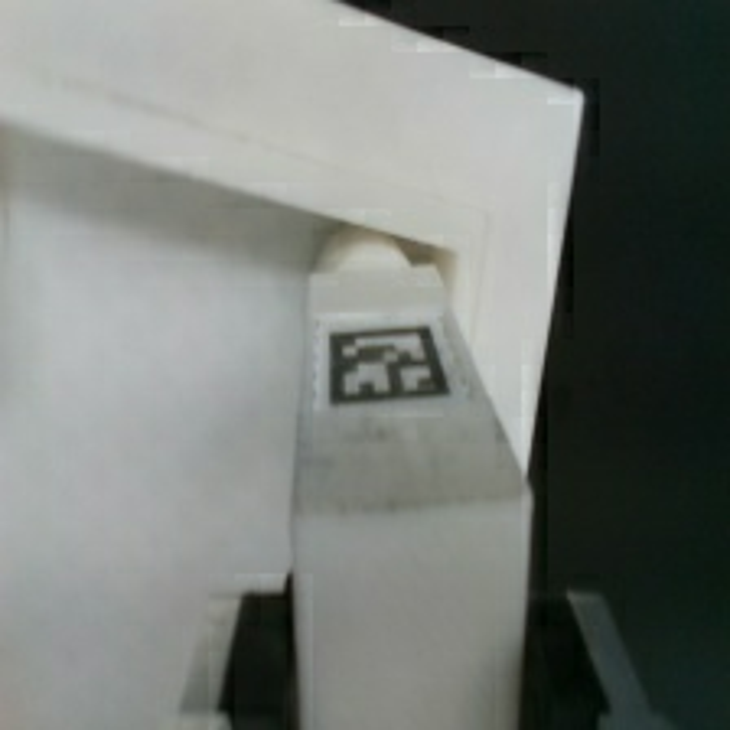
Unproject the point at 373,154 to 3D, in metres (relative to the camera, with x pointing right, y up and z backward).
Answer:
(0.001, 0.028, -0.126)

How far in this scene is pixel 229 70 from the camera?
11.8 centimetres

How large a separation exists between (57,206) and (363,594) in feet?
0.398

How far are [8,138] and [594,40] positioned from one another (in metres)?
0.167

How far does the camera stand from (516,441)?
142 mm

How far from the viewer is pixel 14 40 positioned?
0.367 feet

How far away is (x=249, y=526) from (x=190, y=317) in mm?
42

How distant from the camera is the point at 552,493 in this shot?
18.0cm

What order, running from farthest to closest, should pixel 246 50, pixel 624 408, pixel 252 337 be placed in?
pixel 624 408, pixel 252 337, pixel 246 50

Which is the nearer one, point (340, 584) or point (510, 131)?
point (340, 584)

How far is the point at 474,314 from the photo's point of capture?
0.135 m

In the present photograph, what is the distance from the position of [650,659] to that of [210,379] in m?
0.173

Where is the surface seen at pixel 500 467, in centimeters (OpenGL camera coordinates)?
(1.8, -0.8, -7.1)

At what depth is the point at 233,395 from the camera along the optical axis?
0.521ft

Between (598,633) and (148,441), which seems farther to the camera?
(148,441)

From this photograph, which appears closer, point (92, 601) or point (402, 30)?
point (402, 30)

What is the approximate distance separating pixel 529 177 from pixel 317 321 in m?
0.064

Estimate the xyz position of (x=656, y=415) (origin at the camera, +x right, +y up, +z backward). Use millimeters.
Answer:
(100, -11, -180)

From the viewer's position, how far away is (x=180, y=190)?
0.146 m

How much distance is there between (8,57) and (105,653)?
0.351 ft

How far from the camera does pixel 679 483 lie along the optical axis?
18.6cm

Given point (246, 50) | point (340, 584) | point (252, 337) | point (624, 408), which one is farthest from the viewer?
point (624, 408)

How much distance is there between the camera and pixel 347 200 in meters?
0.127
